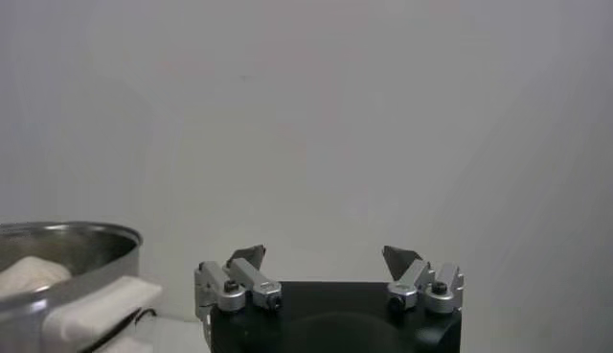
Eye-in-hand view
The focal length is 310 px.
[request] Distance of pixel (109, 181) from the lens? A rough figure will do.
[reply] 62cm
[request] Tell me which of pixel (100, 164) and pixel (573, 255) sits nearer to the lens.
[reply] Pixel (573, 255)
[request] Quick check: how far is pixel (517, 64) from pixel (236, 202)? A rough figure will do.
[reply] 50cm
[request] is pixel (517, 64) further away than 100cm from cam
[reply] No
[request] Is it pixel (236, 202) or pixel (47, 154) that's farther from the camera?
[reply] Pixel (47, 154)
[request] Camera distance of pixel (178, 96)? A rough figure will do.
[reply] 58cm
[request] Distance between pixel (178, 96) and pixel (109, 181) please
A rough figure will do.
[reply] 23cm
